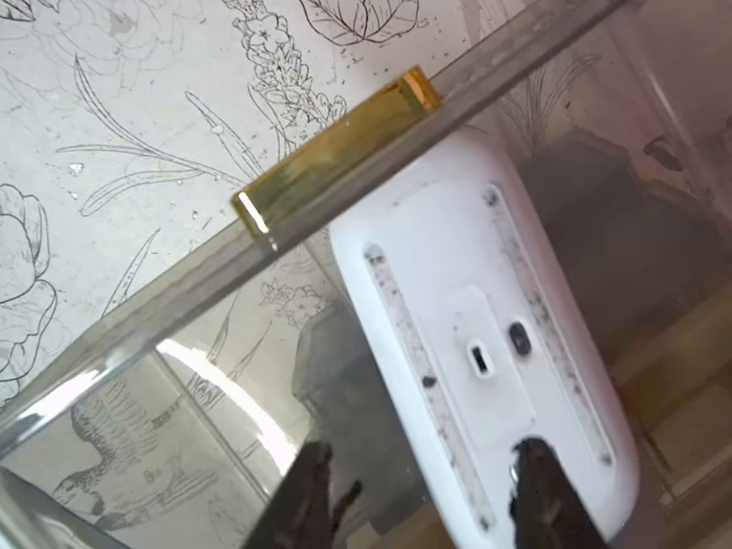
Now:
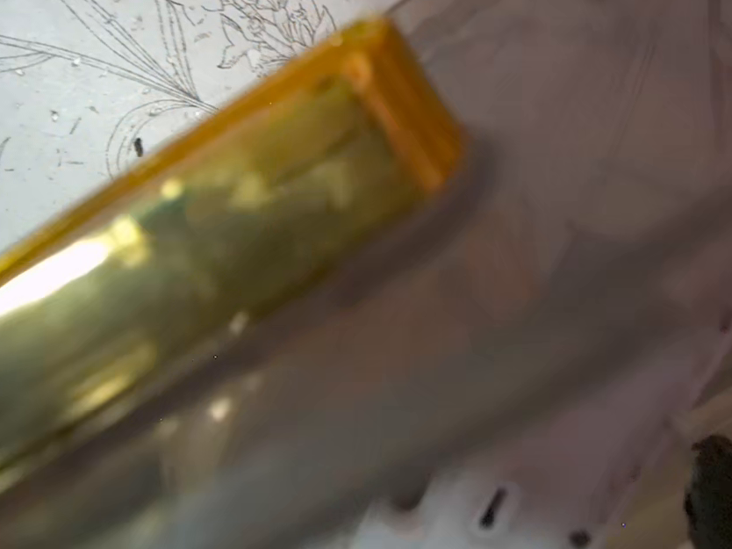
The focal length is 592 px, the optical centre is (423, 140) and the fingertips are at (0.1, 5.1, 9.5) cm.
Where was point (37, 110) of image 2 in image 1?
[184, 209]
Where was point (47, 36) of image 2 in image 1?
[203, 158]
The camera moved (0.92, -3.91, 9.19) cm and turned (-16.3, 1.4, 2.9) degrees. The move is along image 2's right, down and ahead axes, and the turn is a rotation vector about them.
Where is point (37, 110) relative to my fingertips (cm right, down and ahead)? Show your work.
Match in image 1: (184, 209)
Lens distortion: small
Without the rotation = (184, 209) rotated by (16.3, -1.4, -2.9) degrees = (165, 52)
Shift in x = 165 − 37 = 128 px
Pixels from centre = 165 − 423 = -258 px
Depth = (focal length × move right − pixels from centre × move ahead) ÷ shift = (592 × 0.92 − (-258) × 9.19) ÷ 128 = (544.64 − (-2371.02)) ÷ 128 = 2915.66 ÷ 128 = 22.8 cm
Right of the camera = (x − centre x) × depth ÷ focal length = (37 − 423) × 22.8 ÷ 592 = -14.9 cm
Down from the camera = (y − centre y) × depth ÷ focal length = (110 − 140) × 22.8 ÷ 592 = -1.2 cm
Offset = (right, down, depth) − fingertips = (-14.9, -1.2, 22.8) − (0.1, 5.1, 9.5) = (-15.0, -6.3, 13.3) cm
Between the fingers? no
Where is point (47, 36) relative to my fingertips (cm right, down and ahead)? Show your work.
Match in image 1: (203, 158)
Lens distortion: small
Without the rotation = (203, 158) rotated by (16.3, -1.4, -2.9) degrees = (176, -2)
Shift in x = 176 − 47 = 129 px
Pixels from centre = 176 − 423 = -247 px
Depth = (focal length × move right − pixels from centre × move ahead) ÷ shift = (592 × 0.92 − (-247) × 9.19) ÷ 129 = (544.64 − (-2269.93)) ÷ 129 = 2814.57 ÷ 129 = 21.8 cm
Right of the camera ≈ -13.8 cm
Down from the camera ≈ -3.6 cm
Offset = (right, down, depth) − fingertips = (-13.8, -3.6, 21.8) − (0.1, 5.1, 9.5) = (-13.9, -8.7, 12.3) cm
Between the fingers? no
